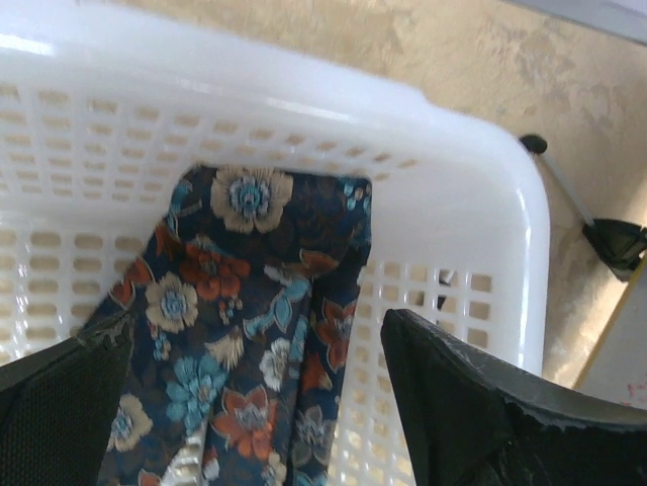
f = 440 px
Prompt: Give me the depth of the spot at pixel (586, 159). Use cm. Round it. Format: JSON
Response: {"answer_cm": 35}

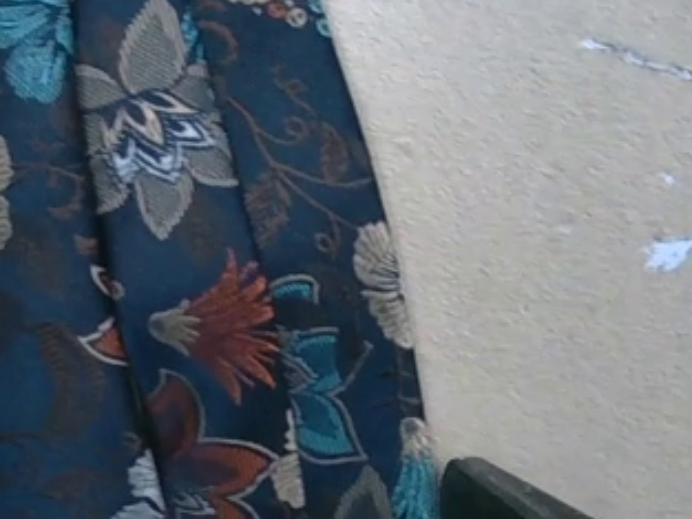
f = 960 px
Prompt: Give me the depth of the spot at pixel (613, 179). Use cm. Round it. Format: JSON
Response: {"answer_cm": 16}

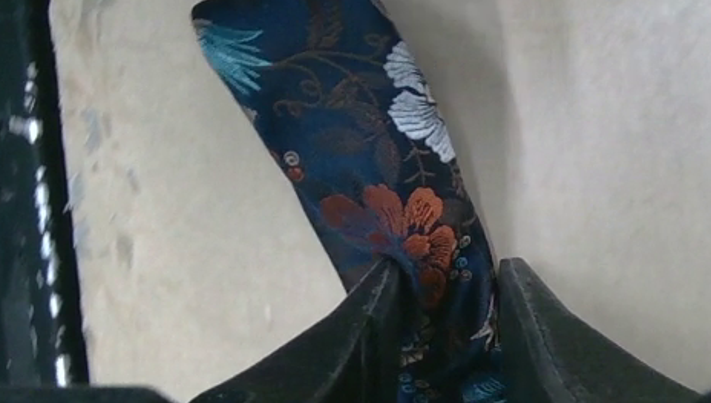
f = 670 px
Prompt: Give me the depth of the spot at pixel (573, 342). Use cm. Round it. Format: JSON
Response: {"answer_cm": 9}

